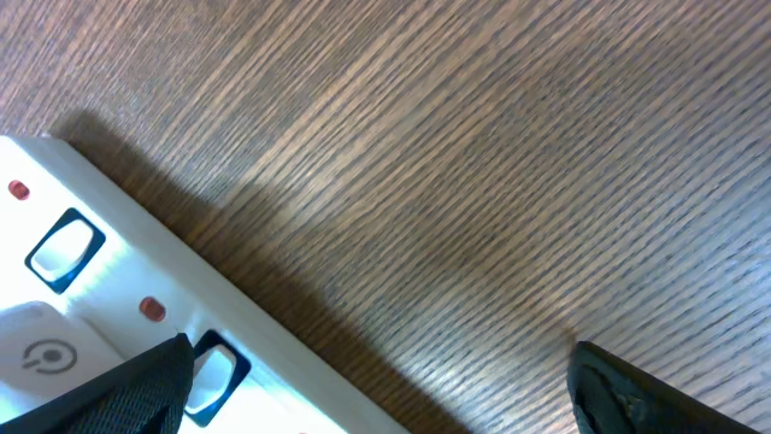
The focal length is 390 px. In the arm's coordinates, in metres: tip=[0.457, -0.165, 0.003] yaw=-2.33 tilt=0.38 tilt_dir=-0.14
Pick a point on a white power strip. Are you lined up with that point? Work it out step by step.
White power strip: pixel (293, 398)
Where the gripper would land: (392, 335)
Offset right in the image ≈ -0.022 m
Offset up in the image ≈ -0.011 m
Image right, in the arm's axes = (cos(yaw), sin(yaw)) = (cos(-2.33), sin(-2.33)) = (-0.688, -0.725)
Image up, in the arm's axes = (-sin(yaw), cos(yaw)) = (0.725, -0.688)
Move = offset right * image right + offset up * image up = -0.022 * (-0.688, -0.725) + (-0.011) * (0.725, -0.688) = (0.007, 0.024) m
New position = tip + move = (0.457, -0.165) + (0.007, 0.024) = (0.464, -0.141) m
Length of the move = sqrt(0.007^2 + 0.024^2) = 0.025 m
Lined up (within 0.02 m)? 0.025 >= 0.02, so no
